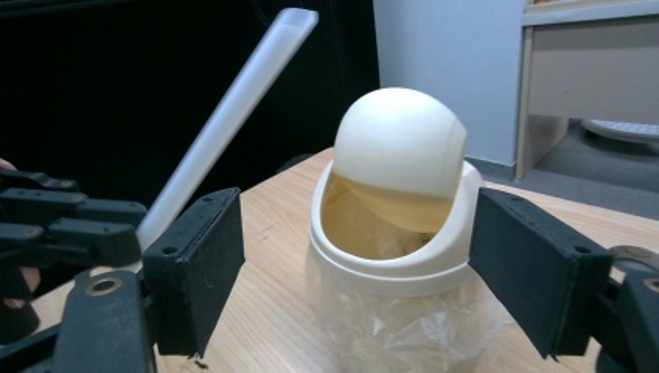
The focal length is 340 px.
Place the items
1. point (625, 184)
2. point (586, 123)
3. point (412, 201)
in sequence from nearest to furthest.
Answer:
point (412, 201) < point (625, 184) < point (586, 123)

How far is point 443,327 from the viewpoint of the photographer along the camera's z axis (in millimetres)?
205

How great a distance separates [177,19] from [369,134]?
1285mm

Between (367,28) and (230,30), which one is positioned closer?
(230,30)

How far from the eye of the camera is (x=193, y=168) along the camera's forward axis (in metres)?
0.17

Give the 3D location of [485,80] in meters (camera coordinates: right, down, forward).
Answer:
(0.682, -0.462, 1.462)

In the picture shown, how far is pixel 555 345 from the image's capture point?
0.07 meters

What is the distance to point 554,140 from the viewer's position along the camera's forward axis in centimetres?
171.7

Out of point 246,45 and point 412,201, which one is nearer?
point 412,201

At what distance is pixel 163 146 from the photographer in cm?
130.8

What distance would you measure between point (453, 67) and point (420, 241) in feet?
4.79

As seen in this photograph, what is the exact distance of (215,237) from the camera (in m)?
0.08

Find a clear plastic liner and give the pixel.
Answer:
(404, 319)

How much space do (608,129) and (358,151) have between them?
74.78 inches

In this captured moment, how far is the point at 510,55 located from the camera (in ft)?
4.42

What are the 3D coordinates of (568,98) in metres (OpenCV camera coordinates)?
(0.906, -0.331, 1.270)

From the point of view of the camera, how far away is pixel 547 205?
17.58 inches

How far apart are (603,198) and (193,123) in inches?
65.12
